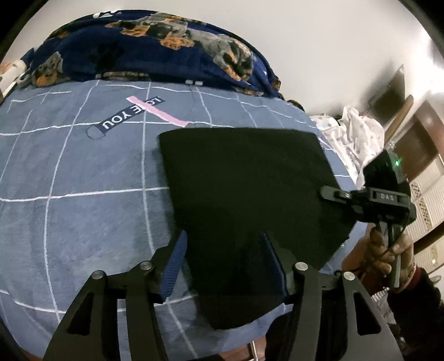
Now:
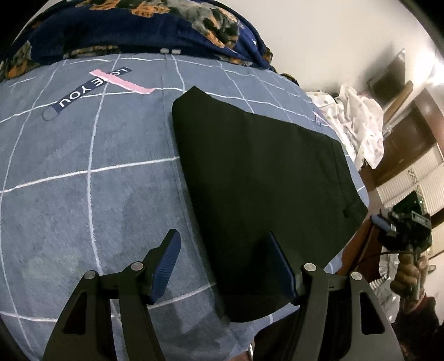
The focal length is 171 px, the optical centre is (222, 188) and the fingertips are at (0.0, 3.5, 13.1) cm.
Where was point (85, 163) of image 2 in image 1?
[138, 182]
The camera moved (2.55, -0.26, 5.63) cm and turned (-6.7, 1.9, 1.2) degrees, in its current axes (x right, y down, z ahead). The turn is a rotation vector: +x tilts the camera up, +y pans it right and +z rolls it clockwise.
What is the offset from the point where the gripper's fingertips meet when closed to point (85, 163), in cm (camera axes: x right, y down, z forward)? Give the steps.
In image 1: (138, 182)
Lens distortion: too large to triangulate
Depth ≈ 12.0 cm
Right of the camera ≈ -12.8 cm
Down from the camera ≈ -2.3 cm
From the fingertips = (right, down, depth) - fingertips = (-12.8, -2.3, 12.0) - (0.0, 3.5, 13.1) = (-12.8, -5.8, -1.1) cm
If I closed now, would that point be between the fingertips? no
